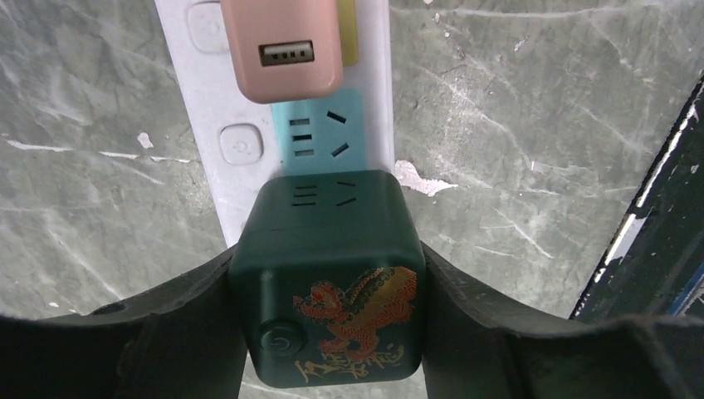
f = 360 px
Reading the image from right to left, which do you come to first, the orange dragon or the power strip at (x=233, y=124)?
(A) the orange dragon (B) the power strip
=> A
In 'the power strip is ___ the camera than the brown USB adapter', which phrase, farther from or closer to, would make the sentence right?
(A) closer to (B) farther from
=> B
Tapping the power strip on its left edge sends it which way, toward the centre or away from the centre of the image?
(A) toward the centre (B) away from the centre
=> A
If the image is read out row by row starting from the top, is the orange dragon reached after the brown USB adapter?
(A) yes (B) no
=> A
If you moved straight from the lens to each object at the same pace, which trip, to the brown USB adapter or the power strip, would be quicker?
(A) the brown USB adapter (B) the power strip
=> A
